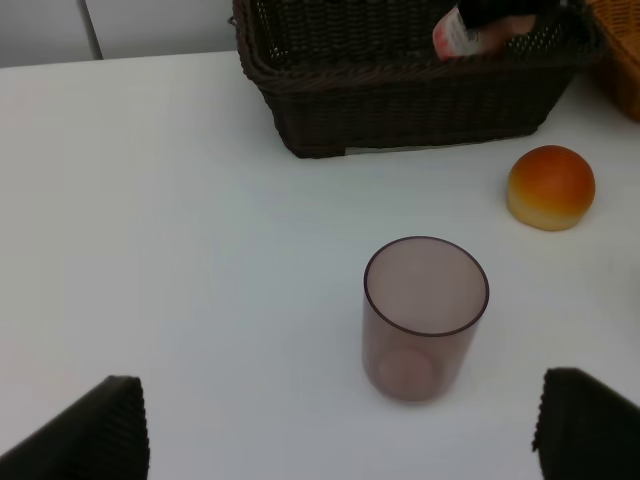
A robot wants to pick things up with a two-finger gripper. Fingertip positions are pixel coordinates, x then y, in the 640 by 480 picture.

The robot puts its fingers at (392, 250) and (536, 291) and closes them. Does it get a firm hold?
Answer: No

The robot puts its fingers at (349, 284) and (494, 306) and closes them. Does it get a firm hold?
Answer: Yes

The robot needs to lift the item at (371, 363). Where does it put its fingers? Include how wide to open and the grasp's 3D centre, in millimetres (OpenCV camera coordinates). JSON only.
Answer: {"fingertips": [[345, 290], [498, 327]], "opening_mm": 90, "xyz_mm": [59, 42, 356]}

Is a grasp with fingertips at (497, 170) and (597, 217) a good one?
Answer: No

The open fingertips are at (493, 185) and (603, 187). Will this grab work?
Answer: Yes

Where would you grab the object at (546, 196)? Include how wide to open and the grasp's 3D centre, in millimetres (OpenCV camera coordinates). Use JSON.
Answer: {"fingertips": [[495, 200], [604, 184]], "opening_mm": 90, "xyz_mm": [181, -35, 478]}

